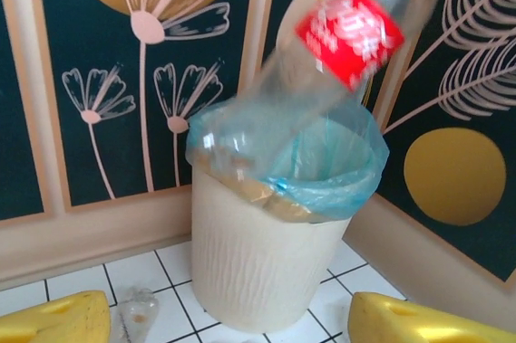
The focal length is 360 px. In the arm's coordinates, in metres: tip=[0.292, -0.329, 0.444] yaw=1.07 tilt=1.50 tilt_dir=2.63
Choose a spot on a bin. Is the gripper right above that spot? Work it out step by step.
Bin: pixel (267, 240)
Spot straight below the gripper: below the picture
Error right in the picture ≈ 0.084 m
Error up in the picture ≈ 0.296 m
Picture right, in the arm's axes = (cos(yaw), sin(yaw)) = (cos(1.07), sin(1.07)) = (0.480, 0.877)
Picture up, in the arm's axes = (-sin(yaw), cos(yaw)) = (-0.877, 0.480)
Move = error right · picture right + error up · picture up = 0.084 · (0.480, 0.877) + 0.296 · (-0.877, 0.480) = (-0.219, 0.216) m
New position = tip + move = (0.292, -0.329) + (-0.219, 0.216) = (0.073, -0.113) m
Distance to move = √((-0.219)² + 0.216²) = 0.308 m
Lined up (within 0.02 m)? 0.308 ≥ 0.02, so no
